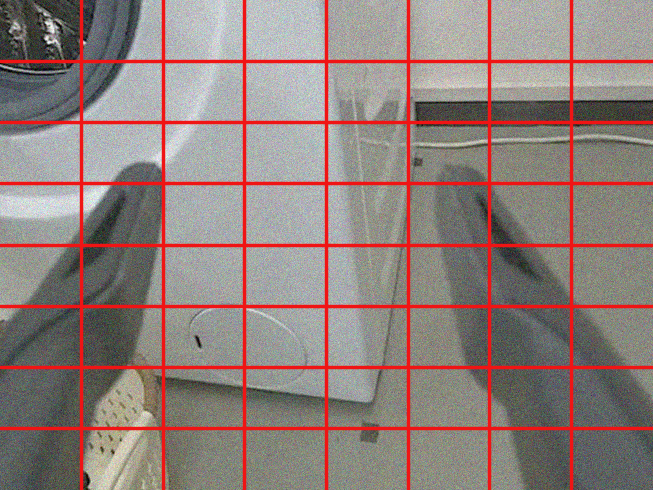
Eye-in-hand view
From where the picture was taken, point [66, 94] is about 52.1 cm away.
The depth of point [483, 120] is 103.2 cm.
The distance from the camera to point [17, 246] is 62.2 cm.
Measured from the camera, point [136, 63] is 48.9 cm away.
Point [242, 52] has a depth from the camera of 44.2 cm.
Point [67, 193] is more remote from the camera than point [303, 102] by 12.5 cm.
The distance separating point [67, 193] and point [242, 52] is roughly 23.6 cm.
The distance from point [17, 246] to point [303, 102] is 33.2 cm.
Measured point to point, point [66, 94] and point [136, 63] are 7.5 cm apart.
